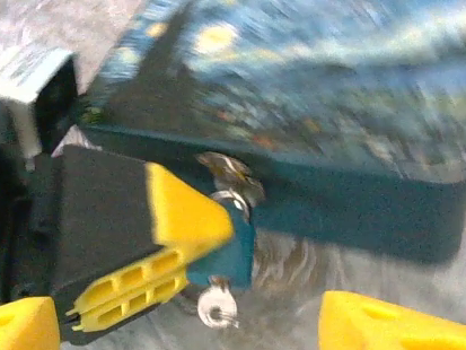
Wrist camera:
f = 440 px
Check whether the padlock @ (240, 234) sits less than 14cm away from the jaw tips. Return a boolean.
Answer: True
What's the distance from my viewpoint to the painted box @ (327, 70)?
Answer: Looks like 17.2cm.
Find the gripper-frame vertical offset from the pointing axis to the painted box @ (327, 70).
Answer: That's 2.7cm up, gripper frame.
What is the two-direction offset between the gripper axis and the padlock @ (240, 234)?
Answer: Move the gripper 2.2cm right and 3.3cm down.
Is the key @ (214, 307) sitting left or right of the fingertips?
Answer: My answer: right.
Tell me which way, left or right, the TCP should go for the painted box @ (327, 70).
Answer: Right!
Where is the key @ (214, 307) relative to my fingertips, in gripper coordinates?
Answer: The gripper should go 1.1cm right, 5.4cm down and 5.7cm forward.
